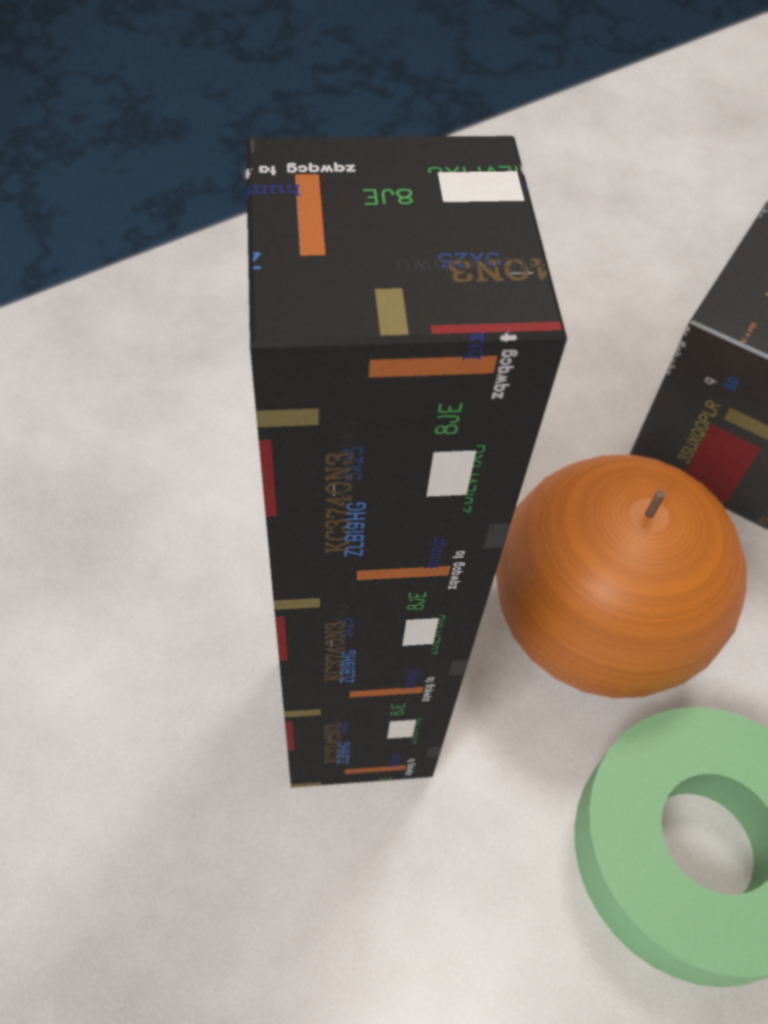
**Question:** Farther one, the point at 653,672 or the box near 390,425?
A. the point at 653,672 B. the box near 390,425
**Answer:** A

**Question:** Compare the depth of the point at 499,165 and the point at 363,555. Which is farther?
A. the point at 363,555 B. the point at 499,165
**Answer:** A

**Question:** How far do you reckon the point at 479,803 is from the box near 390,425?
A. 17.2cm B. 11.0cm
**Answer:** A

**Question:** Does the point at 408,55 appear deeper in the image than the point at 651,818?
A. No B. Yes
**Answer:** B

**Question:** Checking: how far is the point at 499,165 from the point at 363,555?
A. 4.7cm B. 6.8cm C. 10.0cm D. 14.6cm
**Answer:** B

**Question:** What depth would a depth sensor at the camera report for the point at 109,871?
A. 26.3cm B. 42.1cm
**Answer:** A

